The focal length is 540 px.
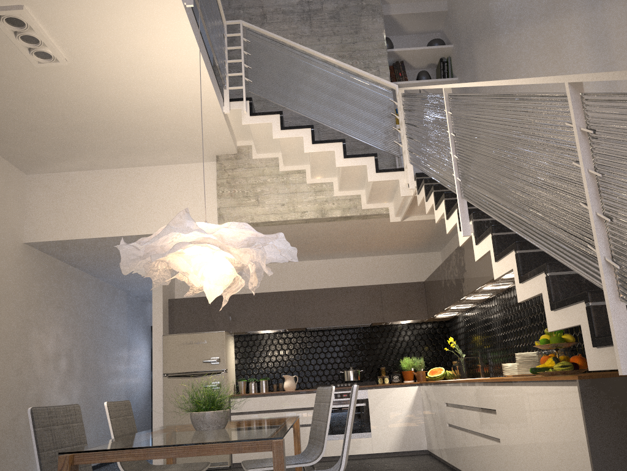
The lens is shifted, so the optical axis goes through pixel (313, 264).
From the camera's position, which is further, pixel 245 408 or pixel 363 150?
pixel 245 408

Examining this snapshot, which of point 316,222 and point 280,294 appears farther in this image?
point 280,294

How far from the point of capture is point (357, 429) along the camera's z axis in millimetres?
6867

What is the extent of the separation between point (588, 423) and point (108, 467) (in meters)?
7.02

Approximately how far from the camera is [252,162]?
6111 mm

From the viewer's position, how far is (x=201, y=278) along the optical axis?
3268 mm

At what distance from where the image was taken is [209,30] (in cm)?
451

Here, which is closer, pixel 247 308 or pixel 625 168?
pixel 625 168

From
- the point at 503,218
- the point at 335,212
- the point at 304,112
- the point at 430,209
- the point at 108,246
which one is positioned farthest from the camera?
the point at 108,246

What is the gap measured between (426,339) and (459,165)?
4759 millimetres

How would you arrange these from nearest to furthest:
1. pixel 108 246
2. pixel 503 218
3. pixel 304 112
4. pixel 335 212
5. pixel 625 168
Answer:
pixel 625 168
pixel 503 218
pixel 304 112
pixel 335 212
pixel 108 246

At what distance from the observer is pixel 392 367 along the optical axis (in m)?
7.61

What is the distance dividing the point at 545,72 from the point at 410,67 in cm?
305

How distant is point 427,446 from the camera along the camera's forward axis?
6749 mm

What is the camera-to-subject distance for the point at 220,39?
5072mm

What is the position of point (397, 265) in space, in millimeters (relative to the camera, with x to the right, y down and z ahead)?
(1232, -2, 7936)

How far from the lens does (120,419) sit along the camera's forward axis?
11.8ft

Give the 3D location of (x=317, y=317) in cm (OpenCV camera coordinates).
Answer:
(5, 71, 743)

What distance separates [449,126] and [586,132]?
1.66 metres

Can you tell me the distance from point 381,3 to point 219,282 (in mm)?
4811

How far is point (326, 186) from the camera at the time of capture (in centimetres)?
603

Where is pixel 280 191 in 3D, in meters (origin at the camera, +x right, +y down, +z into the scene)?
(-0.37, -0.83, 6.03)

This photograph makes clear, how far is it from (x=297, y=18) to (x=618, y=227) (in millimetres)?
5753
